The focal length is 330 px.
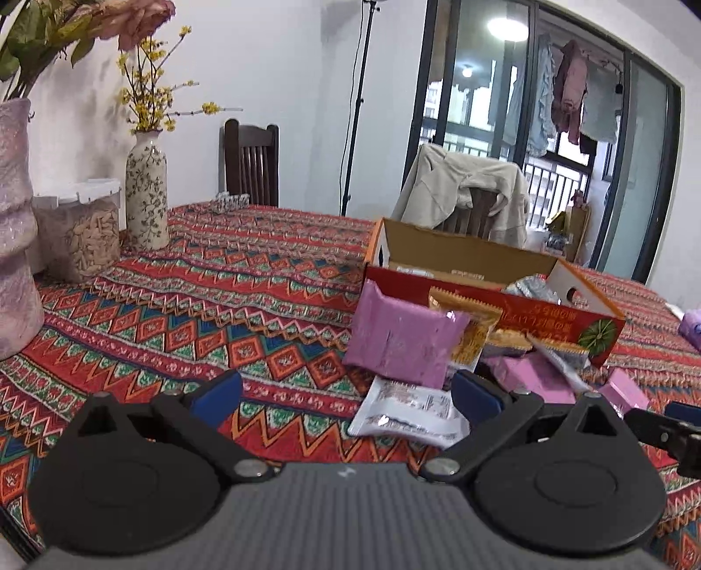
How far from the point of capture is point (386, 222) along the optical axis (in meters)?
0.52

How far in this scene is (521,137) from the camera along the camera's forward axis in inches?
70.52

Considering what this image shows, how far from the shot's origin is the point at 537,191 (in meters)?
3.46

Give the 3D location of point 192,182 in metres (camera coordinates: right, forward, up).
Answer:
(-0.396, 0.737, 0.280)

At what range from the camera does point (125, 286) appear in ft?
1.14

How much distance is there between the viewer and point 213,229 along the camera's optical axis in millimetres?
588

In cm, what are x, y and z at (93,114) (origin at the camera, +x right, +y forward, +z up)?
(-41.7, 35.5, 29.1)

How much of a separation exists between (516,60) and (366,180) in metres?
1.42

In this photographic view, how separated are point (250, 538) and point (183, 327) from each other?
0.29m

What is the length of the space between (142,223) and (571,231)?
4.24m

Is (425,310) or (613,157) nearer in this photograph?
(425,310)

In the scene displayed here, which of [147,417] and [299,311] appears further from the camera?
[299,311]

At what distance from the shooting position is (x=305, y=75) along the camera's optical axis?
1.39 metres

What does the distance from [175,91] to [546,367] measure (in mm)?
822

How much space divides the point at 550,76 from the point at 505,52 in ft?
2.33

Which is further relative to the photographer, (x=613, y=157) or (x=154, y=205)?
(x=613, y=157)

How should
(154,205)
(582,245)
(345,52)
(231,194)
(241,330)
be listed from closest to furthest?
(241,330) < (154,205) < (231,194) < (345,52) < (582,245)

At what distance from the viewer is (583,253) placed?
3186mm

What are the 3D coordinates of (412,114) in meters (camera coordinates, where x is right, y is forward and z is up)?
(0.401, 1.802, 1.103)

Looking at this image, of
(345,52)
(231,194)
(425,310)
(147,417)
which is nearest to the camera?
(147,417)

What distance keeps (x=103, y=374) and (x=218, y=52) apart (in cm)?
84.9

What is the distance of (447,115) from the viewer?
5.902ft

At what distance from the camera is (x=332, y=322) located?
1.131 feet
